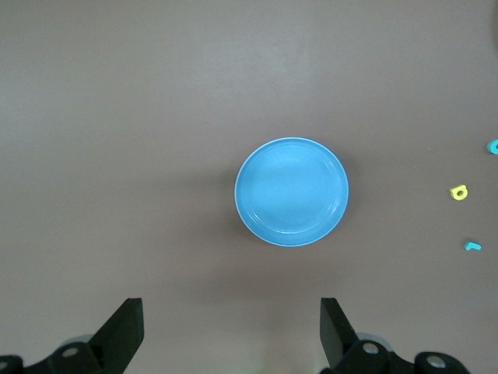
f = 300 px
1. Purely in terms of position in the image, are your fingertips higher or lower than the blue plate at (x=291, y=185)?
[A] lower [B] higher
[A] lower
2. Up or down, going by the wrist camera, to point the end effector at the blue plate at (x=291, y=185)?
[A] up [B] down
[A] up
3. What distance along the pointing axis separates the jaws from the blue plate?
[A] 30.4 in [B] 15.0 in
[B] 15.0 in
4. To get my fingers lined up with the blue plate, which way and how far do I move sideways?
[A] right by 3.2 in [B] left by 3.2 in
[A] right by 3.2 in
